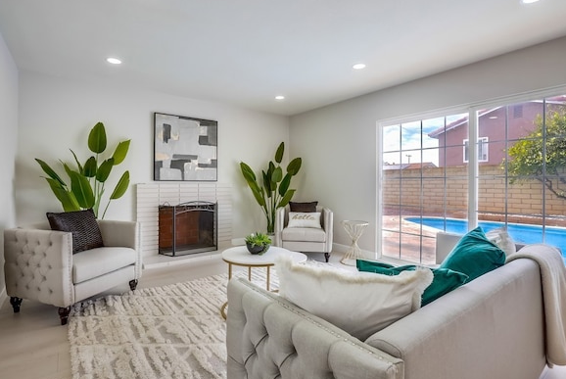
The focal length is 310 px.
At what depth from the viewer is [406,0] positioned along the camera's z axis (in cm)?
220

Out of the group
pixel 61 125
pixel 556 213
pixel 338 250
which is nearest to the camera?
pixel 556 213

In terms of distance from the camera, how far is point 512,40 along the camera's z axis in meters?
2.86

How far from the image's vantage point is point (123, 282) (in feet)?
9.62

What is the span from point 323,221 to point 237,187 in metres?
1.62

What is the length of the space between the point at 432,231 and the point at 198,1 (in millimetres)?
3533

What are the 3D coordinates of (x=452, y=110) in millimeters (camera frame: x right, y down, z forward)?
(1975, -926, 3629)

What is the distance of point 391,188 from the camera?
432cm

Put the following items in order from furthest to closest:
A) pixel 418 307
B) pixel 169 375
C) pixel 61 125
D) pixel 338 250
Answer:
1. pixel 338 250
2. pixel 61 125
3. pixel 169 375
4. pixel 418 307

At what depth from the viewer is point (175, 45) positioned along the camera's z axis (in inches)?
113

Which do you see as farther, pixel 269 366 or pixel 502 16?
pixel 502 16

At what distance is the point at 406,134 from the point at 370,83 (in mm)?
832

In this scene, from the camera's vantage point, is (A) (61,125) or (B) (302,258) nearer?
(B) (302,258)

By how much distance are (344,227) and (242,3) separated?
326 cm

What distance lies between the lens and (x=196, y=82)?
12.9ft

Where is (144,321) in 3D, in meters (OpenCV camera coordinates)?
(-1.09, 1.04, 2.40)

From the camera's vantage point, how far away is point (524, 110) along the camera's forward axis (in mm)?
3121

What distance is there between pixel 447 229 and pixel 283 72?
2689 millimetres

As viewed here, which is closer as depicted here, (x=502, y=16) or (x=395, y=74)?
(x=502, y=16)

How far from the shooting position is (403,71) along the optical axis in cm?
358

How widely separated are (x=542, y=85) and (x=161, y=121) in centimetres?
444

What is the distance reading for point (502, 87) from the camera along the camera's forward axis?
125 inches

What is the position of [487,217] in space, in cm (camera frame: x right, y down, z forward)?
(220, 30, 338)
